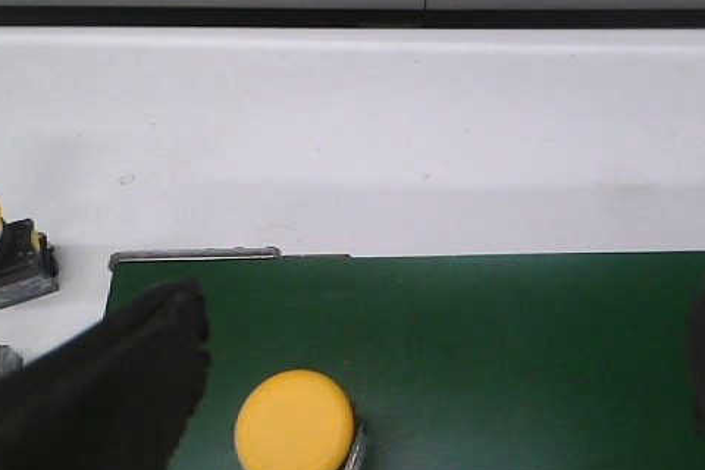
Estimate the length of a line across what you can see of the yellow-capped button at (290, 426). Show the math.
Physical size ≈ 4.0 cm
Edges: (252, 392), (336, 468)
Size in pixels = √((336 - 252)² + (468 - 392)²) = 113 px
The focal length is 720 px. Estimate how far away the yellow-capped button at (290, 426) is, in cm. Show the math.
Distance from the camera = focal length × physical size / size in pixels = 720 × 4.0 / 113 = 25.5 cm
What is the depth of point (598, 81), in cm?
48.9
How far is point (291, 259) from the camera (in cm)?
34.1
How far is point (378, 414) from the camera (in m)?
0.31
